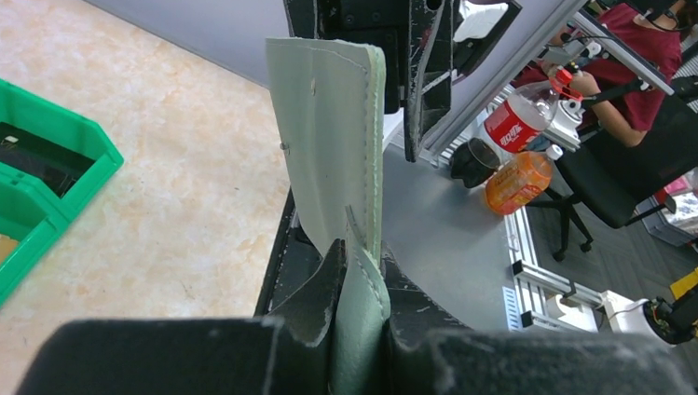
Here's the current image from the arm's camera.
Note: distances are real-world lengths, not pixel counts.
Query: What is the Euclidean distance between point x=400, y=22 and point x=9, y=45?
Result: 707 mm
Query: How far are point x=177, y=137 and point x=696, y=251 from each other?
Result: 4767 mm
Query: Camera distance of point x=625, y=51?
Result: 892 mm
Query: Which is further off, point x=400, y=22 or point x=467, y=25?
Result: Point x=467, y=25
Query: Who is nearer to the camera, point x=177, y=137 or point x=696, y=251?
Result: Point x=177, y=137
